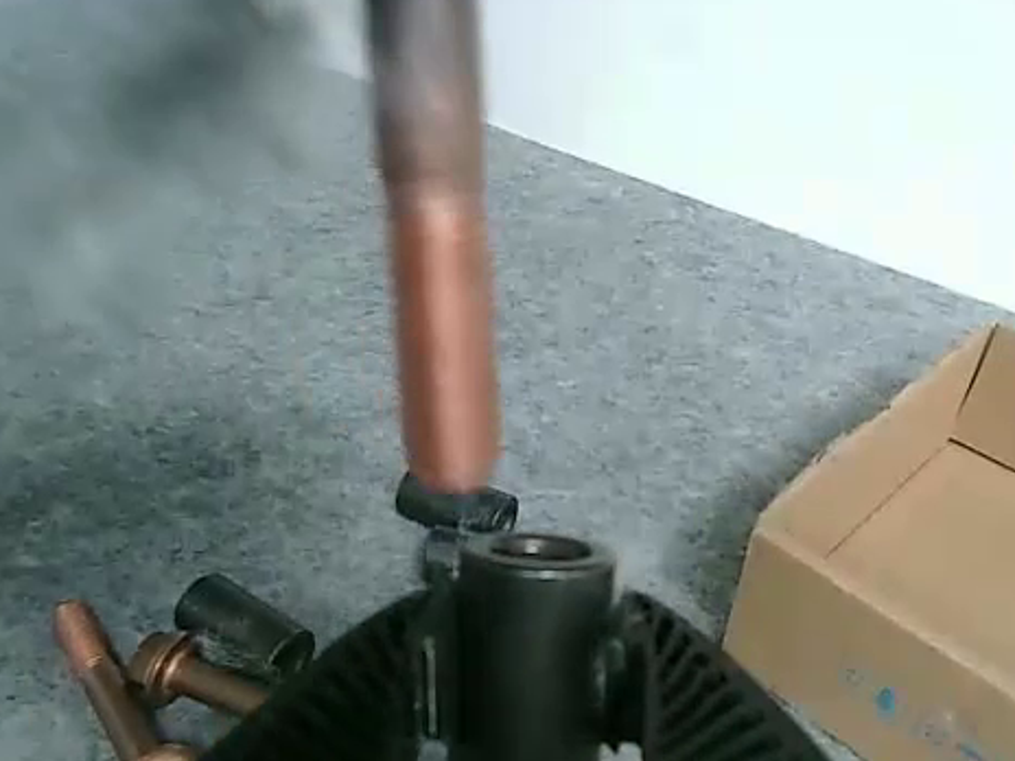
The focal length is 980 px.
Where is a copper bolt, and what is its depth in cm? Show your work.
Location: (167, 665)
Endpoints: (138, 646), (229, 711)
Apparent span = √((229 - 138)² + (711 - 646)²) = 112 px
Real span ≈ 2.9 cm
Depth = focal length · real span / apparent span = 980 · 2.9 / 112 = 25.4 cm
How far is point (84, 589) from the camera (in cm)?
27.6
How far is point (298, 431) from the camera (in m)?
0.338
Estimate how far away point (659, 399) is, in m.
0.375
